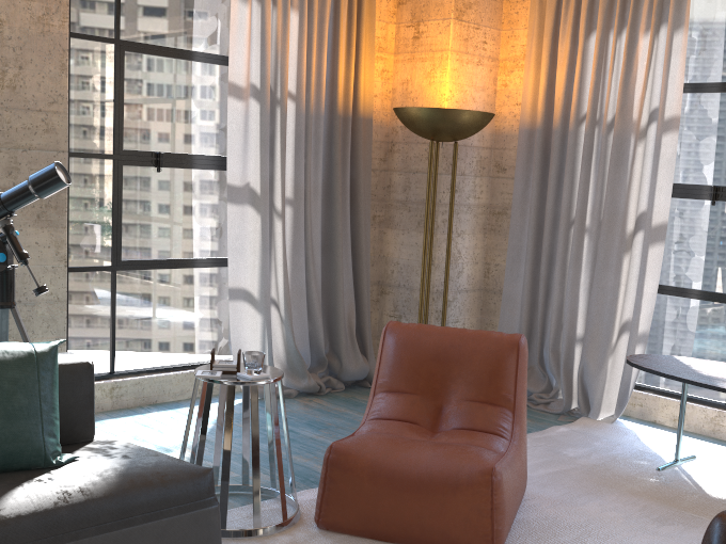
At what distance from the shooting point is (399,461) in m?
3.70

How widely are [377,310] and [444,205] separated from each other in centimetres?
95

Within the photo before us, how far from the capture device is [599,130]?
5.84m

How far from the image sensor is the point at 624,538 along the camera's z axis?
12.6 feet

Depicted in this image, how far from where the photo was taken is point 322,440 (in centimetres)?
506

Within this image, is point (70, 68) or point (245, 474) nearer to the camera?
point (245, 474)

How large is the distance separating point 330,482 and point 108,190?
2.44 metres

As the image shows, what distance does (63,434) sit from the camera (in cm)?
353

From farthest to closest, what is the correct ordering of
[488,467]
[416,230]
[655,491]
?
1. [416,230]
2. [655,491]
3. [488,467]

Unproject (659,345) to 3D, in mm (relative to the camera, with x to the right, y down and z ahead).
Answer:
(1848, 456, 5839)

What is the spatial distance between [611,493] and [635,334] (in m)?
1.48

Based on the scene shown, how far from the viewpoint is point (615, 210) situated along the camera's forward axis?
18.6 ft

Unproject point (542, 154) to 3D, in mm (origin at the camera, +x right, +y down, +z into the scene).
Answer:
(1164, -761, 6129)

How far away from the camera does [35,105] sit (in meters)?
4.96

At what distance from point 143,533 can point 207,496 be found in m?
0.27

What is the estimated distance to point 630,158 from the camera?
5.64 m

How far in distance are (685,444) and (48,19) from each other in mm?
4111

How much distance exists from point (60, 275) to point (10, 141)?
2.45 ft

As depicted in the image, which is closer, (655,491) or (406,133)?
(655,491)

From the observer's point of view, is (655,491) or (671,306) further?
(671,306)

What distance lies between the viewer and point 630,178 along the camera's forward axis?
5605mm

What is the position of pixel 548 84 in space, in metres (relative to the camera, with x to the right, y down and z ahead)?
(1.19, -1.20, 6.09)

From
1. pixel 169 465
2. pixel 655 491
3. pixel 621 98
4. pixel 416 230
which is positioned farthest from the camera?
pixel 416 230
